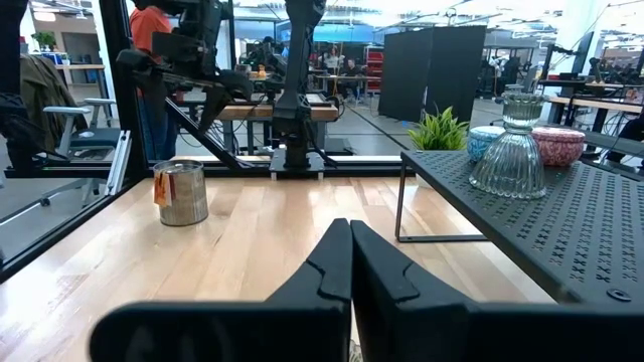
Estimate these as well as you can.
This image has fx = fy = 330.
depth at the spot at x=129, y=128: 702 millimetres
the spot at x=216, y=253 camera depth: 452 millimetres
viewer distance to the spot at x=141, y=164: 727 millimetres
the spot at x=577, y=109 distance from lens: 3440 millimetres
